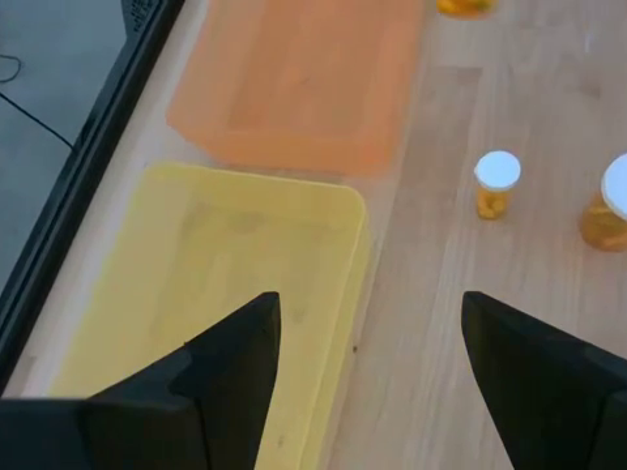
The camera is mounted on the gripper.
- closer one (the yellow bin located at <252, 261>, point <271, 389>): point <271, 389>
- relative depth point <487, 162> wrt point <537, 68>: -7.9cm
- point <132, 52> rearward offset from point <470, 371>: 18.6cm
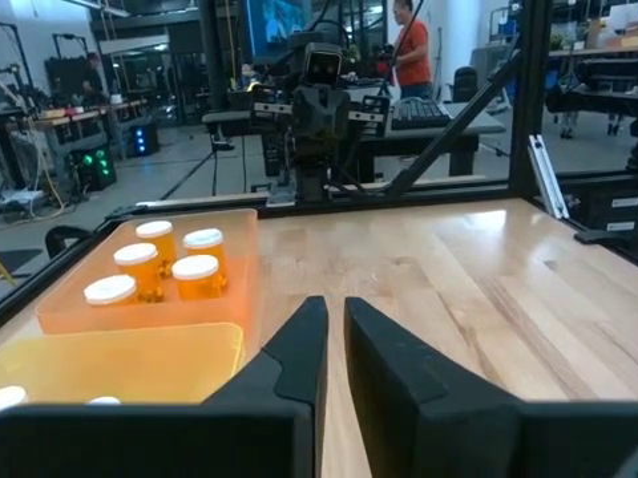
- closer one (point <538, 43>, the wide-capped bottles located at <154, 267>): the wide-capped bottles located at <154, 267>
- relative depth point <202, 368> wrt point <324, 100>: -20.8cm
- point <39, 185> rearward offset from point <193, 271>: 347.8cm
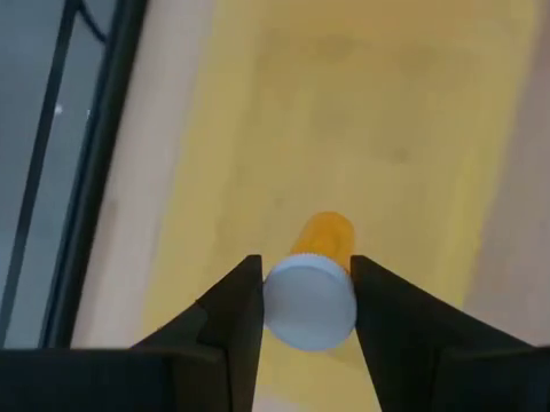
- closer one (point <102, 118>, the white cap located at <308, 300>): the white cap located at <308, 300>
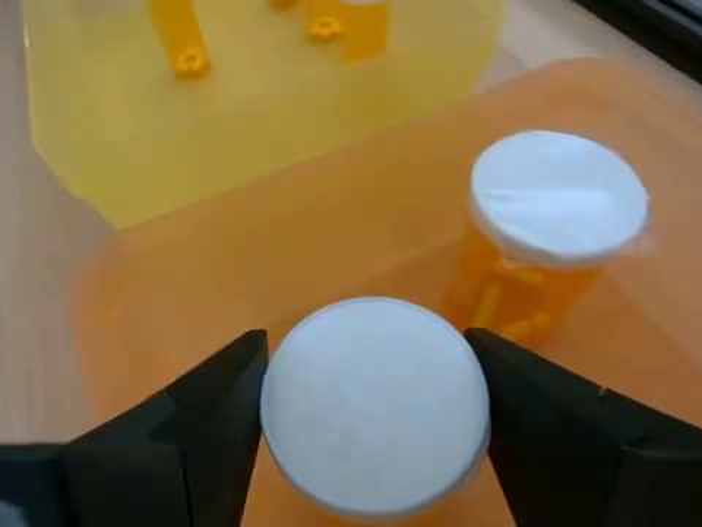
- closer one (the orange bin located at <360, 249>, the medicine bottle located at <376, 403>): the medicine bottle
